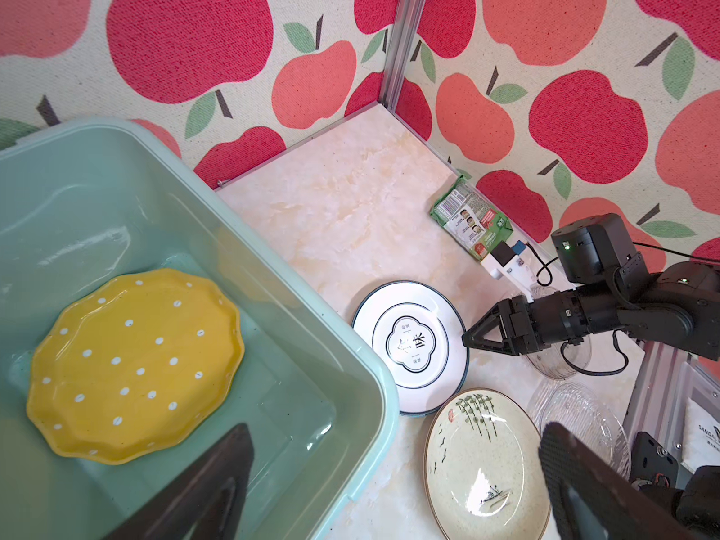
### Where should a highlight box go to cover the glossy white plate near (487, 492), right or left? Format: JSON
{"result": "right"}

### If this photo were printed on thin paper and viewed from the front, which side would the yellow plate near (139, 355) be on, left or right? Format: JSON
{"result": "left"}

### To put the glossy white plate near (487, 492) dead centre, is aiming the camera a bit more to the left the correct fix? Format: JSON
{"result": "no"}

